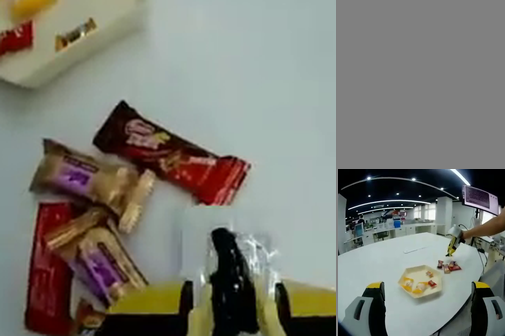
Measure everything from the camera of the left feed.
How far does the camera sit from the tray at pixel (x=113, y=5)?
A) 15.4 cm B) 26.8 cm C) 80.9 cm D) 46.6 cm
B
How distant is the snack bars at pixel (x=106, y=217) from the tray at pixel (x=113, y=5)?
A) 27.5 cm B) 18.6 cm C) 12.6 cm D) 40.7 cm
B
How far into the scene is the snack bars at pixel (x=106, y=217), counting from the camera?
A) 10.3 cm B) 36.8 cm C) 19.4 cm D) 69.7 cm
C
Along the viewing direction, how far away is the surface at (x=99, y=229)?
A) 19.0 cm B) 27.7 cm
A
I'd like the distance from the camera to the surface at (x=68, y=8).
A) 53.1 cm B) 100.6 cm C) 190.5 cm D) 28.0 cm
D
